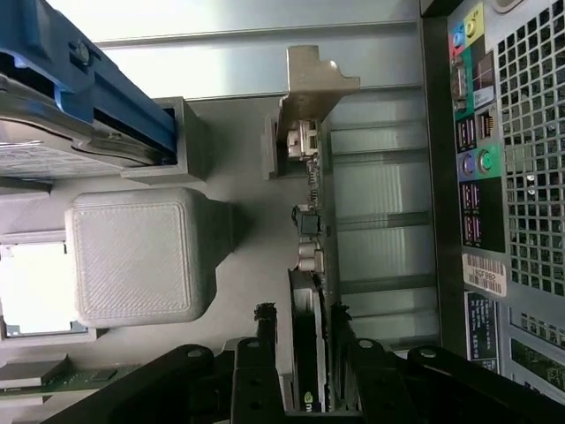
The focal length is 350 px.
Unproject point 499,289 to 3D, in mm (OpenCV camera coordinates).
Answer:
(109, 37, 172)

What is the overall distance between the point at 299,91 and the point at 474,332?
185 mm

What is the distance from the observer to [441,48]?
0.651 feet

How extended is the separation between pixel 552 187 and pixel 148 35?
22.8 centimetres

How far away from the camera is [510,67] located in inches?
6.03

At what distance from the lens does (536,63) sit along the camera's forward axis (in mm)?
139

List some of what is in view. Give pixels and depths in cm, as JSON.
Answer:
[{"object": "rounded block", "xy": [137, 256], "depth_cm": 7.1}, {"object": "blue rail", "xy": [132, 104], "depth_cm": 12.1}]

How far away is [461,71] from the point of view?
18.8cm

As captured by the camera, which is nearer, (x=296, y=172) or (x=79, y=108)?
(x=79, y=108)

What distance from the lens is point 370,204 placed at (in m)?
0.217

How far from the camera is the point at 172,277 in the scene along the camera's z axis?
7.1 cm

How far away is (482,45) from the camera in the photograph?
17.1cm

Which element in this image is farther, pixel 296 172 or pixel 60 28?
pixel 296 172

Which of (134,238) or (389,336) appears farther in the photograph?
(389,336)

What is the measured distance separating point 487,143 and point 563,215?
0.178 ft

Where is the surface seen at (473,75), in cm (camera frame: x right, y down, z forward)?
(10.0, -7.3, 17.9)

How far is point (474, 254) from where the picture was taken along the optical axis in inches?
7.46

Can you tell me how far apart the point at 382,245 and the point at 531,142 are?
0.321 ft
